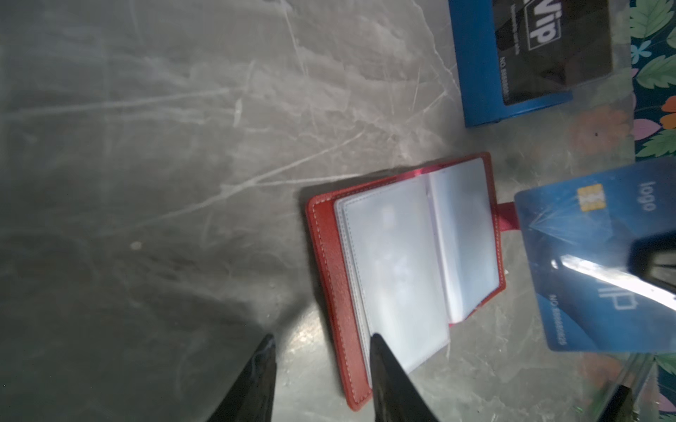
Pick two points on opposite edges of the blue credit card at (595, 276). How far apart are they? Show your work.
True size: about 9.4 cm
Endpoints: (595, 174), (595, 350)
Size in pixels = 350 - 174 = 176 px
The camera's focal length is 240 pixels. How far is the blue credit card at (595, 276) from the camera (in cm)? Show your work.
Distance from the camera = focal length * true size / size in pixels = 240 * 9.4 / 176 = 12.8 cm
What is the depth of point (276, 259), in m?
0.106
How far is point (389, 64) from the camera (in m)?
0.138
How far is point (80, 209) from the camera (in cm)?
7.6
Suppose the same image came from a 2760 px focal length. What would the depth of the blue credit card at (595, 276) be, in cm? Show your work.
Distance from the camera = focal length * true size / size in pixels = 2760 * 9.4 / 176 = 147.4 cm
